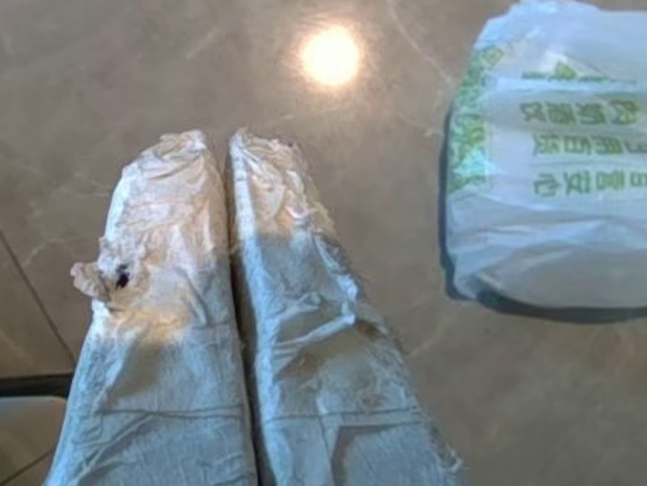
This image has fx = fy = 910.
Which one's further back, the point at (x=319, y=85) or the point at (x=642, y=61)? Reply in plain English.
I'd go with the point at (x=319, y=85).
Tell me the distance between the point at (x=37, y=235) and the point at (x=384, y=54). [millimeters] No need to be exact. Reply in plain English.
approx 334 millimeters
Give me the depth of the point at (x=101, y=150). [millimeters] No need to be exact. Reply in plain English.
About 775 millimeters from the camera.
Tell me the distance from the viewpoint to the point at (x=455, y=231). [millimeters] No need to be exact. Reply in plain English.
It's roughly 695 millimeters from the lens.
